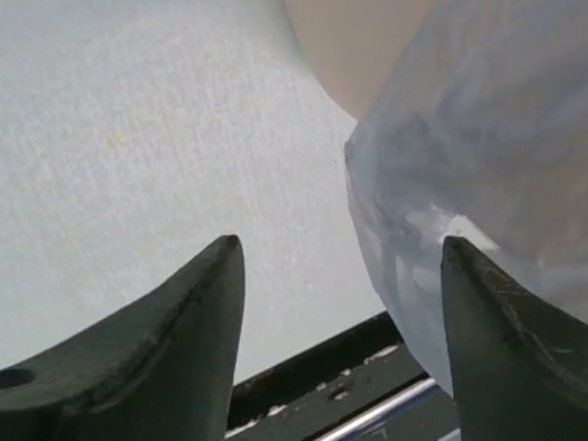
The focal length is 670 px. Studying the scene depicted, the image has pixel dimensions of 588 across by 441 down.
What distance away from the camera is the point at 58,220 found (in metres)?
0.28

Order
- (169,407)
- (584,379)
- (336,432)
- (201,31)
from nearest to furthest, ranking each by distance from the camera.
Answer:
1. (584,379)
2. (169,407)
3. (201,31)
4. (336,432)

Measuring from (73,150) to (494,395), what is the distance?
0.21 metres

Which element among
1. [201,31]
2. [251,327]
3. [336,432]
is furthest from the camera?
[336,432]

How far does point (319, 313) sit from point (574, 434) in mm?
323

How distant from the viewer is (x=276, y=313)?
36.7 centimetres

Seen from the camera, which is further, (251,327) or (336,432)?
(336,432)

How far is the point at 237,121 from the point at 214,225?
0.05 metres

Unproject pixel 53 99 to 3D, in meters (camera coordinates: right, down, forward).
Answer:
(-0.090, -0.046, 0.256)

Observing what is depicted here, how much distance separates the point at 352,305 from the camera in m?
0.39

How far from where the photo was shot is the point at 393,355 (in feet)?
1.42

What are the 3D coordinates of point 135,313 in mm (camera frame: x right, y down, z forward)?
(-23, 14, 102)

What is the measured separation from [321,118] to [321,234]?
6.8 centimetres

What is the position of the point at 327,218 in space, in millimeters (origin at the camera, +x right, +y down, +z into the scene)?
(18, -1, 350)

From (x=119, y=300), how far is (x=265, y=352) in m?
0.10

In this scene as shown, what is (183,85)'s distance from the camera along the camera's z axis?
0.904ft

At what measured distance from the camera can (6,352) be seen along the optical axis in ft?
1.00

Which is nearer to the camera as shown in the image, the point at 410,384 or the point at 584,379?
the point at 584,379

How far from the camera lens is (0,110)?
9.83 inches

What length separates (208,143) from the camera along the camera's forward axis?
0.29 m

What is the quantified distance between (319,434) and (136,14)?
294 millimetres

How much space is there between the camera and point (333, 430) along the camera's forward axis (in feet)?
1.45

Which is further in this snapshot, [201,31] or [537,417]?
[201,31]
